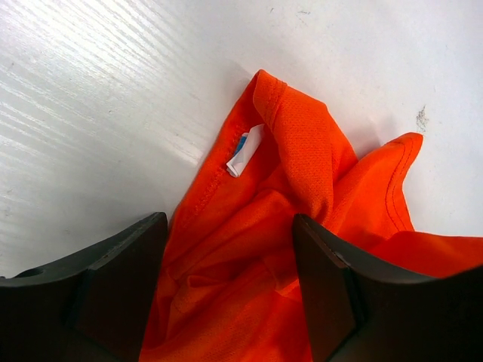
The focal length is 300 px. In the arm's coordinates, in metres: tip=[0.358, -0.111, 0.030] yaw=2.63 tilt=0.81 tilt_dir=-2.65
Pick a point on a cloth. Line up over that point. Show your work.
Cloth: pixel (227, 305)
Spot straight below the gripper: (227, 219)
Offset right in the image ≈ -0.008 m
Offset up in the image ≈ -0.037 m
Image right, in the arm's axes = (cos(yaw), sin(yaw)) = (cos(2.63), sin(2.63)) = (-0.872, 0.490)
Image up, in the arm's axes = (-sin(yaw), cos(yaw)) = (-0.490, -0.872)
Move = offset right × image right + offset up × image up = -0.008 × (-0.872, 0.490) + (-0.037) × (-0.490, -0.872) = (0.025, 0.028) m
Target = tip + move = (0.358, -0.111) + (0.025, 0.028) = (0.383, -0.083) m
Distance to move = √(0.025² + 0.028²) = 0.038 m
Already lined up (within 0.02 m)? 0.038 ≥ 0.02, so no
